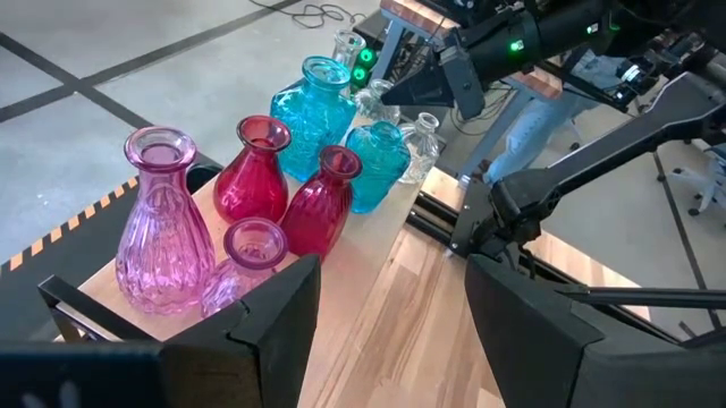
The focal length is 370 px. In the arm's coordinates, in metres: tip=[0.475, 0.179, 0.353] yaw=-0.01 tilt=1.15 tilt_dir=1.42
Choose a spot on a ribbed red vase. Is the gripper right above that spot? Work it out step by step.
Ribbed red vase: at (313, 222)
Spot straight below the gripper: below the image
Error right in the image ≈ -0.008 m
Error up in the image ≈ 0.151 m
Image right, in the arm's axes = (cos(yaw), sin(yaw)) = (cos(-0.01), sin(-0.01)) = (1.000, -0.010)
Image up, in the arm's axes = (-sin(yaw), cos(yaw)) = (0.010, 1.000)
Move = error right · image right + error up · image up = -0.008 · (1.000, -0.010) + 0.151 · (0.010, 1.000) = (-0.006, 0.151) m
Goal = tip + move = (0.475, 0.179) + (-0.006, 0.151) = (0.469, 0.330) m
Distance to move = √((-0.006)² + 0.151²) = 0.151 m
Lined up (within 0.02 m)? 0.151 ≥ 0.02, so no
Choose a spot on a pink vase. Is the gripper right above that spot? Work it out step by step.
Pink vase: at (165, 256)
Spot straight below the gripper: below the image
Error right in the image ≈ -0.104 m
Error up in the image ≈ 0.084 m
Image right, in the arm's axes = (cos(yaw), sin(yaw)) = (cos(-0.01), sin(-0.01)) = (1.000, -0.010)
Image up, in the arm's axes = (-sin(yaw), cos(yaw)) = (0.010, 1.000)
Move = error right · image right + error up · image up = -0.104 · (1.000, -0.010) + 0.084 · (0.010, 1.000) = (-0.103, 0.085) m
Goal = tip + move = (0.475, 0.179) + (-0.103, 0.085) = (0.372, 0.264) m
Distance to move = √((-0.103)² + 0.085²) = 0.134 m
Lined up (within 0.02 m)? 0.134 ≥ 0.02, so no
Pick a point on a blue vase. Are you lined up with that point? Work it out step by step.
Blue vase: at (311, 108)
Spot straight below the gripper: below the image
Error right in the image ≈ -0.030 m
Error up in the image ≈ 0.249 m
Image right, in the arm's axes = (cos(yaw), sin(yaw)) = (cos(-0.01), sin(-0.01)) = (1.000, -0.010)
Image up, in the arm's axes = (-sin(yaw), cos(yaw)) = (0.010, 1.000)
Move = error right · image right + error up · image up = -0.030 · (1.000, -0.010) + 0.249 · (0.010, 1.000) = (-0.028, 0.249) m
Goal = tip + move = (0.475, 0.179) + (-0.028, 0.249) = (0.447, 0.428) m
Distance to move = √((-0.028)² + 0.249²) = 0.251 m
Lined up (within 0.02 m)? 0.251 ≥ 0.02, so no
